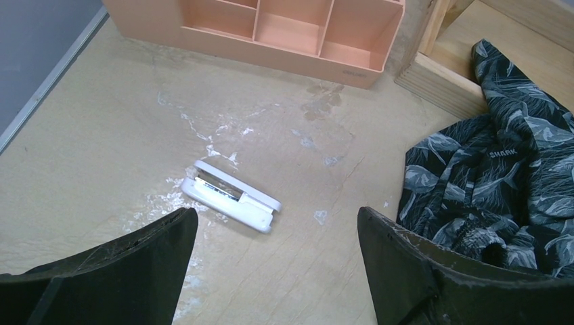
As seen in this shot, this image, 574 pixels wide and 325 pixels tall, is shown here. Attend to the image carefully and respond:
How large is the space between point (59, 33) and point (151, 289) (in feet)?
1.308

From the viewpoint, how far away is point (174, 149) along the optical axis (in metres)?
0.332

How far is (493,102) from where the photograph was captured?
0.342 m

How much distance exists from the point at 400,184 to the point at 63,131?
0.399 metres

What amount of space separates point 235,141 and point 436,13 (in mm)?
315

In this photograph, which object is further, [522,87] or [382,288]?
[522,87]

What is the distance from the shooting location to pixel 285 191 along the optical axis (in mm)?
342

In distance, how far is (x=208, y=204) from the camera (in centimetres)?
29.9

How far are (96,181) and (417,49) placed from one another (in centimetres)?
40.8

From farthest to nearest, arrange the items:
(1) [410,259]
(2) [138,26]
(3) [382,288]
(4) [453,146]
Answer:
(4) [453,146]
(2) [138,26]
(3) [382,288]
(1) [410,259]

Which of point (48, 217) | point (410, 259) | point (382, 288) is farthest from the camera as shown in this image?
point (48, 217)

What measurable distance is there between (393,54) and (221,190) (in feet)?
1.023

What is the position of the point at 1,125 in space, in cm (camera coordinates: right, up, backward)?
(-31.8, 4.4, -31.6)

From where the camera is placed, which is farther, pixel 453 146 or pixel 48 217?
pixel 453 146

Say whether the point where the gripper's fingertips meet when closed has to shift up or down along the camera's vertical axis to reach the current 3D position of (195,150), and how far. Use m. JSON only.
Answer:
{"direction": "up", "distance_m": 0.042}

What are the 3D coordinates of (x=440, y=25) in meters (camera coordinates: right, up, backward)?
(0.197, 0.185, -0.381)

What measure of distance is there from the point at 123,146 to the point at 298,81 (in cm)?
22.4

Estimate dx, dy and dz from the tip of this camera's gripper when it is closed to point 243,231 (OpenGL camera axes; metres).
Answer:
(-0.046, -0.049, -0.174)

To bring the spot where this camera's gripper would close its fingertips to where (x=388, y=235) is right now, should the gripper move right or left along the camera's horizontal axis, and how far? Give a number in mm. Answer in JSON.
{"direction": "right", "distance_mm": 42}

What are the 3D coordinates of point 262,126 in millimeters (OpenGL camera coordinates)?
(-35, 48, -357)

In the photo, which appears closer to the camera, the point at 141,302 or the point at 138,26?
the point at 141,302

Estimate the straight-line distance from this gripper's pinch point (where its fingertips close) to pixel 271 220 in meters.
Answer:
0.187

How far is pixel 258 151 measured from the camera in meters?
0.348

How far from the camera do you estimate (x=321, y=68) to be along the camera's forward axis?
364mm

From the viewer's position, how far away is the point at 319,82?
38.6cm

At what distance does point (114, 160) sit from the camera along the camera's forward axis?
1.043 feet

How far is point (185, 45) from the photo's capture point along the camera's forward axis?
35.4 cm
